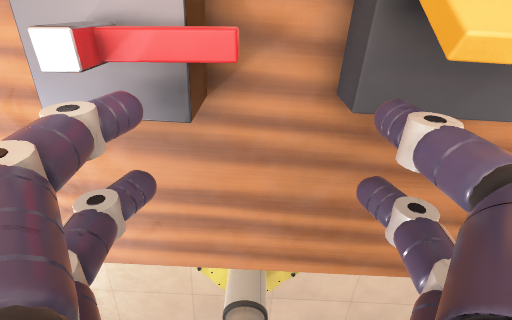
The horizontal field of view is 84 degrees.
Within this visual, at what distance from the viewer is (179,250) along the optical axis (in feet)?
1.34

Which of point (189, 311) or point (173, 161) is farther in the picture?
point (189, 311)

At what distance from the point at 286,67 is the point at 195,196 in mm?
192

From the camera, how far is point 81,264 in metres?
0.14

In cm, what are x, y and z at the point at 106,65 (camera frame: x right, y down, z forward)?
(-11.1, -7.0, 21.2)

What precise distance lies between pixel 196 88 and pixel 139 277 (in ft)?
5.21

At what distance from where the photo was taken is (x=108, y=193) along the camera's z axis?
0.603 feet

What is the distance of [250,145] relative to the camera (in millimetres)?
330

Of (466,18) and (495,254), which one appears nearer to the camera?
(495,254)

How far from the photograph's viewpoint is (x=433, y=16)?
14.0cm

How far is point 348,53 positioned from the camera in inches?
10.49

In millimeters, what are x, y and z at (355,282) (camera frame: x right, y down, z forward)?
(538, 662, 1549)

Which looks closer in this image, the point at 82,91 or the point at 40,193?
the point at 40,193

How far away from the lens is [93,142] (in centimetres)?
14.7

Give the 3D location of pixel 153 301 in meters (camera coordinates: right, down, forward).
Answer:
(-0.588, 0.812, 1.644)

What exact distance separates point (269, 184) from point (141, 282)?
4.973 ft

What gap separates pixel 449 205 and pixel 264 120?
0.26 metres

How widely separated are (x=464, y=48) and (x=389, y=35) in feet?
0.36

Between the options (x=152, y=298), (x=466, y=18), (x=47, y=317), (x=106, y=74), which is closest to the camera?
(x=47, y=317)

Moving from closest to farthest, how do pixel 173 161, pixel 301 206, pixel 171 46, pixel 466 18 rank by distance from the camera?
pixel 466 18
pixel 171 46
pixel 173 161
pixel 301 206

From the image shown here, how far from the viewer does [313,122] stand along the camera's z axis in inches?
12.45

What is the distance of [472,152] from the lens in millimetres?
117

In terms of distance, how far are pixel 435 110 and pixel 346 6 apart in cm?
12.2
